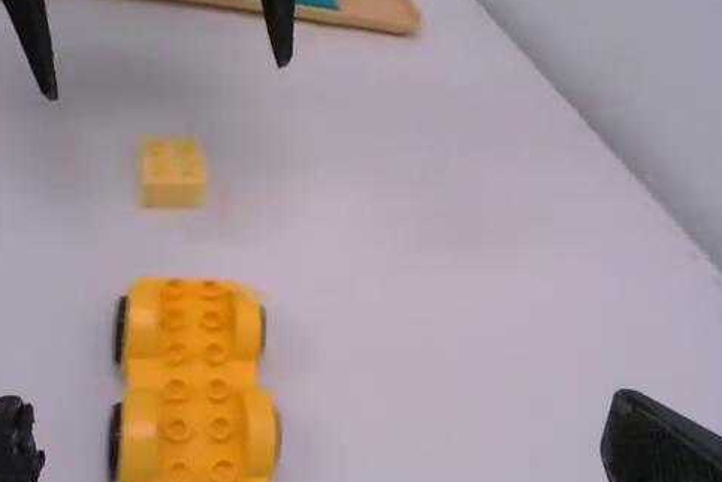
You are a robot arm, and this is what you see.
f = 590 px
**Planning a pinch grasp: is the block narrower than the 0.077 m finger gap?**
yep

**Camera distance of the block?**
approx. 0.306 m

